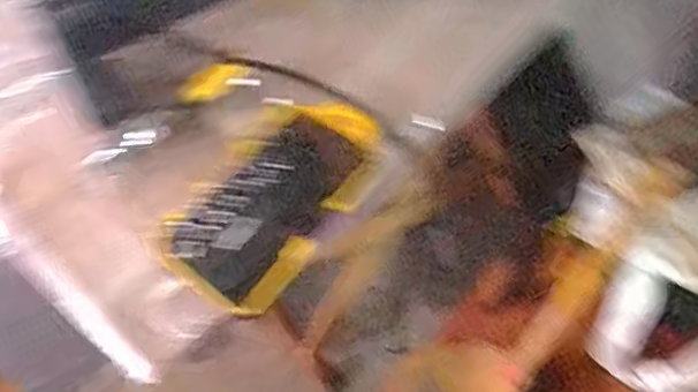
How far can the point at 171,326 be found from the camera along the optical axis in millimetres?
538

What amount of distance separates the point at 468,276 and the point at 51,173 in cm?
85.5

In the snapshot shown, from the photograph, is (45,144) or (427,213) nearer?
(45,144)

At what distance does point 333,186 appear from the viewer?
1.890ft

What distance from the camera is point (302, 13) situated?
2.294 feet

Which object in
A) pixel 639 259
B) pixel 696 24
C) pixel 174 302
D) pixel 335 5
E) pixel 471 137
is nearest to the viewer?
pixel 174 302

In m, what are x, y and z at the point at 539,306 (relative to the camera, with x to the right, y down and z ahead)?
(0.304, 0.176, 1.044)

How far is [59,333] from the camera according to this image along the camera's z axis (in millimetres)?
1304

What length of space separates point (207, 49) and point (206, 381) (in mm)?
830

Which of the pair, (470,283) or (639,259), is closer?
(639,259)

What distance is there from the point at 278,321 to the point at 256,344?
2.88 inches

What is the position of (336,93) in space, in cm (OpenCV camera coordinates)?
(-1.2, -9.9, 63.5)

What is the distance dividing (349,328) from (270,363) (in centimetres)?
17.0

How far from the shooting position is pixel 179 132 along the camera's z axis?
0.614 metres

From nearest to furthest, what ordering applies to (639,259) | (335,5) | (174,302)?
(174,302) < (335,5) < (639,259)

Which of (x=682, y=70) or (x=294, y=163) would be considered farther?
(x=682, y=70)

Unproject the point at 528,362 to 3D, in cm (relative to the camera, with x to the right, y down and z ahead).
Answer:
(30.4, 28.3, 111.1)

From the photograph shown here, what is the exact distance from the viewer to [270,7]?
2.250 feet

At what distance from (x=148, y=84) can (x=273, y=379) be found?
2.561 feet

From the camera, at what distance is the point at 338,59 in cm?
72.6

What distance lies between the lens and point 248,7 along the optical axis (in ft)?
2.236

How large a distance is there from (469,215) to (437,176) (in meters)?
0.113

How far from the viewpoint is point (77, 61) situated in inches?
26.27
